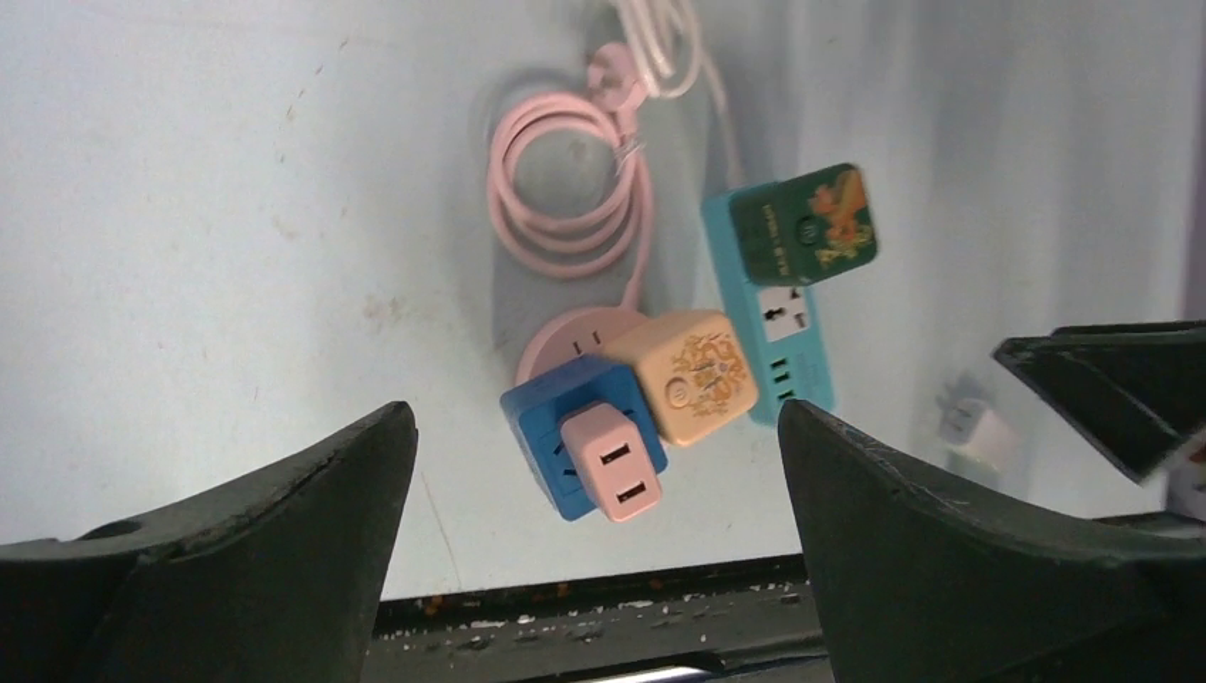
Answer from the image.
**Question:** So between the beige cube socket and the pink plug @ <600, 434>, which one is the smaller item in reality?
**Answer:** The pink plug.

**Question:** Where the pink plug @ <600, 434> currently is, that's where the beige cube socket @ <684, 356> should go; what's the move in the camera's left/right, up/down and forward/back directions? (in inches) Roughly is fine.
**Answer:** 2 in left, 1 in down, 2 in back.

